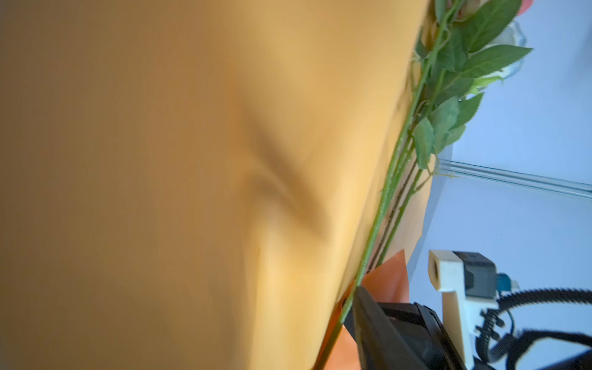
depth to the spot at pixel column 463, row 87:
0.212 meters
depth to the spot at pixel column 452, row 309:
0.192 meters
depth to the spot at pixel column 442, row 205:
0.730 meters
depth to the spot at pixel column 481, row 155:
0.677 meters
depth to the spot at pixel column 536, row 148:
0.565 meters
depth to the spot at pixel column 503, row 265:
0.620 meters
